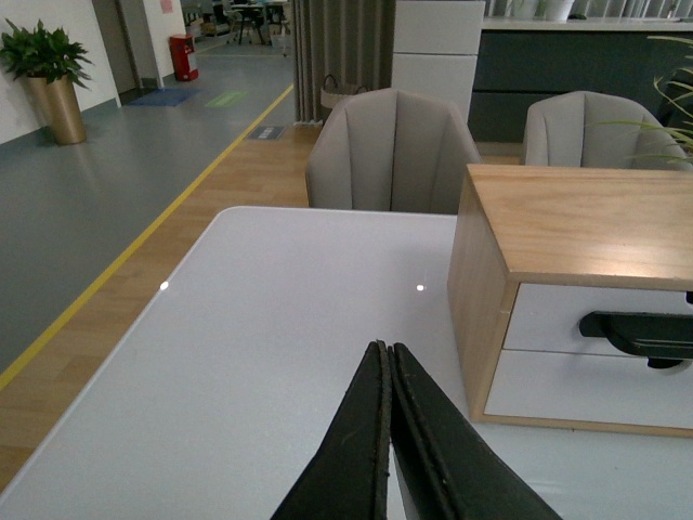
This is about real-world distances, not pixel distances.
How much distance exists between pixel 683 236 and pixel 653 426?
0.674 feet

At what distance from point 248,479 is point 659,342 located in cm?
40.4

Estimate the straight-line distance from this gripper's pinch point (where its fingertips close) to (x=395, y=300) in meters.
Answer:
0.597

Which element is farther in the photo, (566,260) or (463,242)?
(463,242)

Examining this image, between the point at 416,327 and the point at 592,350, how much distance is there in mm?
264

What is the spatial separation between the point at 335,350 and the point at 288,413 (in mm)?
117

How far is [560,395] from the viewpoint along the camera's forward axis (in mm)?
445

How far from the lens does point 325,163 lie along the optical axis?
1.142 m

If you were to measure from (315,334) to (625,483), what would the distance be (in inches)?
15.69

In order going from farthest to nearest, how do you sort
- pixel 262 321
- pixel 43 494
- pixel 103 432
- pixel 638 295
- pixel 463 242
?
pixel 262 321 > pixel 463 242 > pixel 103 432 > pixel 43 494 > pixel 638 295

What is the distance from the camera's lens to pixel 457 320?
23.33 inches

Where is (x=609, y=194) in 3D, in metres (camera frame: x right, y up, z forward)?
(0.308, 0.084, 0.503)

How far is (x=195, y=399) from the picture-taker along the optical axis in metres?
0.528

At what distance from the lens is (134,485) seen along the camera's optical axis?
0.435 m

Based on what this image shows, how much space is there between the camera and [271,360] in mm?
584

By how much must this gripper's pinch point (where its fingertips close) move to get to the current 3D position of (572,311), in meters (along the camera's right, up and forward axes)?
(0.193, -0.019, 0.283)

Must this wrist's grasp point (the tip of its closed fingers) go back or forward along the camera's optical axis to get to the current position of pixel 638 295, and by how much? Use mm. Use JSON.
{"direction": "forward", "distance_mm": 268}

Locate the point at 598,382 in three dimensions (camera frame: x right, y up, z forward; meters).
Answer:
(0.252, -0.117, 0.429)

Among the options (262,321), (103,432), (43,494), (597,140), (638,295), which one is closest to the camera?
(638,295)

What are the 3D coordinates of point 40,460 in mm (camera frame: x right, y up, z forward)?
(-325, -207, 456)

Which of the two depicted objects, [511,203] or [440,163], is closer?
[511,203]

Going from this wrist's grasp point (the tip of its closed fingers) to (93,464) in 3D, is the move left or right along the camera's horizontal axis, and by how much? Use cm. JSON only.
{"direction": "left", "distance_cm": 27.7}

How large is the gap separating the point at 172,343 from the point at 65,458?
0.187 metres

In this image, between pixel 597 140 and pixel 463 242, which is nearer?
pixel 463 242

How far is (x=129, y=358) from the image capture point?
23.02 inches

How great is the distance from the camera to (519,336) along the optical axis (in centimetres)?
40.6

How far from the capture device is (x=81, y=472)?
1.461 feet
